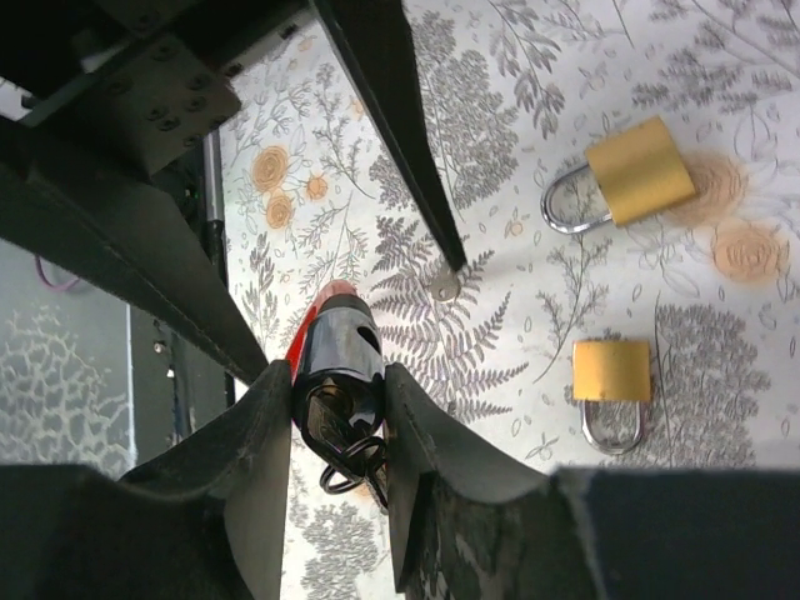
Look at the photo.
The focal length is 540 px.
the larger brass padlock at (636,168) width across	4.6 centimetres.
